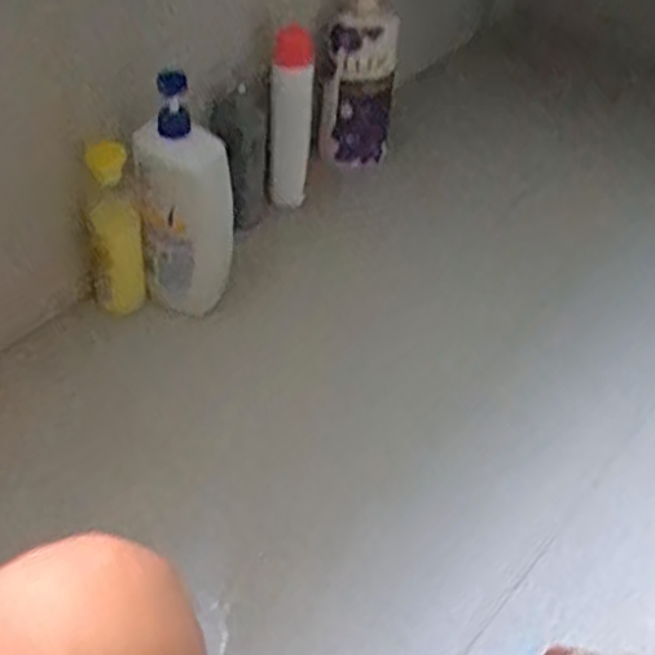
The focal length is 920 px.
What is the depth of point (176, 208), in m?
1.036
